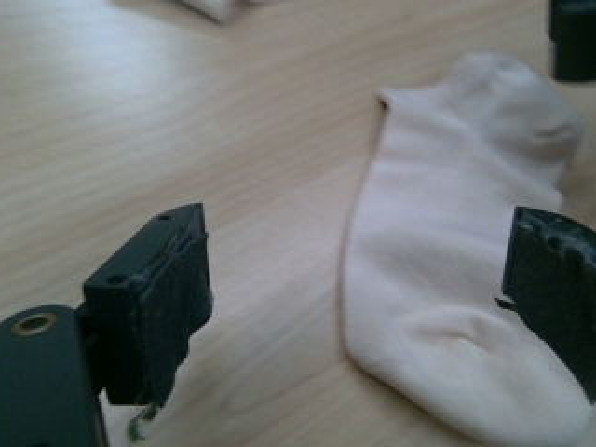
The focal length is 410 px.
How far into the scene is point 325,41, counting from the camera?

~218mm

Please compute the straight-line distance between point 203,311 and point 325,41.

~176mm

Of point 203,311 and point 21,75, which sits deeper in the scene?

Point 21,75

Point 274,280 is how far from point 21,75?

~140mm

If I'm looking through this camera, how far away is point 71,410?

~48mm

